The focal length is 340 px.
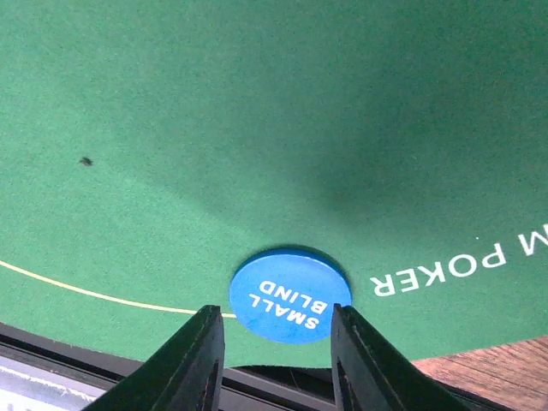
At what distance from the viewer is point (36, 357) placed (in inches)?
6.94

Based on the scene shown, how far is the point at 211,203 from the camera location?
117 millimetres

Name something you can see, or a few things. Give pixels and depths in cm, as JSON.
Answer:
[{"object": "blue disc", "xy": [289, 295], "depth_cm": 13.0}]

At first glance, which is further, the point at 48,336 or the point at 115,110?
the point at 48,336

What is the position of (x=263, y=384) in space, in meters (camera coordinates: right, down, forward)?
(-0.005, 0.092, 0.170)

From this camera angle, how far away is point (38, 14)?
9.2cm

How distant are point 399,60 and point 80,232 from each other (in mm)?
127

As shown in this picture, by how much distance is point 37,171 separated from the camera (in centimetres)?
11.8

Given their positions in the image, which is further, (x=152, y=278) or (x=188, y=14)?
(x=152, y=278)

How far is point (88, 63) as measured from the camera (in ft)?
0.32

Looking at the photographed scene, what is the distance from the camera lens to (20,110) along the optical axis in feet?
0.35

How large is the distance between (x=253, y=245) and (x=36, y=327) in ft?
0.39

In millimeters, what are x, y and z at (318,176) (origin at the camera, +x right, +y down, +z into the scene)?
(15, -9, 108)

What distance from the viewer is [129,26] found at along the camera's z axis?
91mm

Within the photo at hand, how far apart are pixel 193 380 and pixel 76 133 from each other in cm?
8.7

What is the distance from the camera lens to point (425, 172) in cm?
10.4

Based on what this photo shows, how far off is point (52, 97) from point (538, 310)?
18.7 centimetres

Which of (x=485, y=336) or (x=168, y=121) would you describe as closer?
(x=168, y=121)
